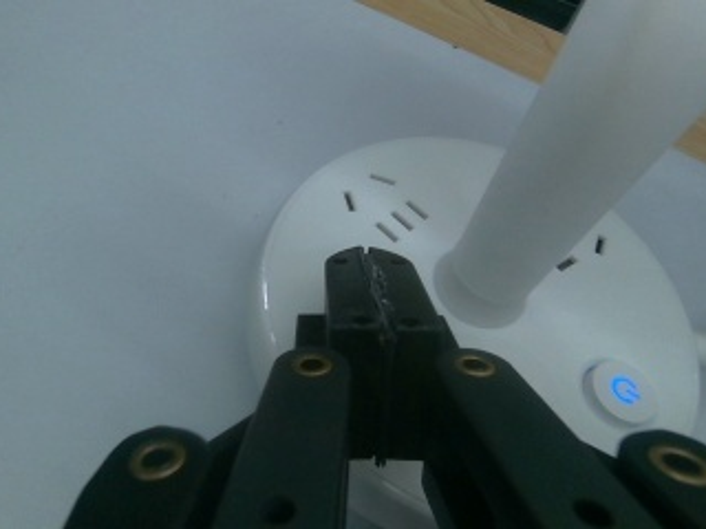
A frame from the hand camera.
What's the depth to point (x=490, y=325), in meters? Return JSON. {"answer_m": 0.121}
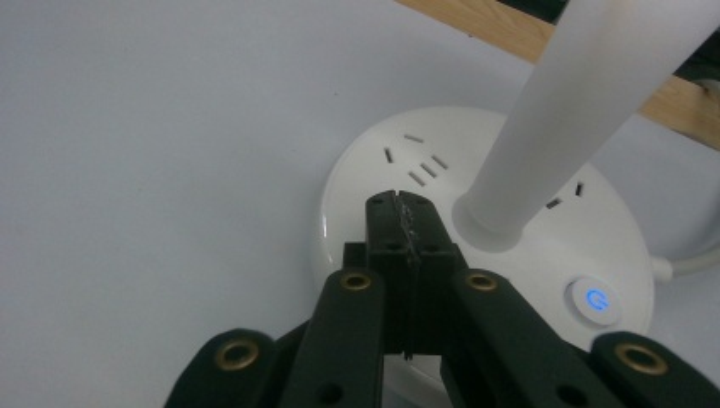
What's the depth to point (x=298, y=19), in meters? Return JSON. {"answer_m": 0.232}
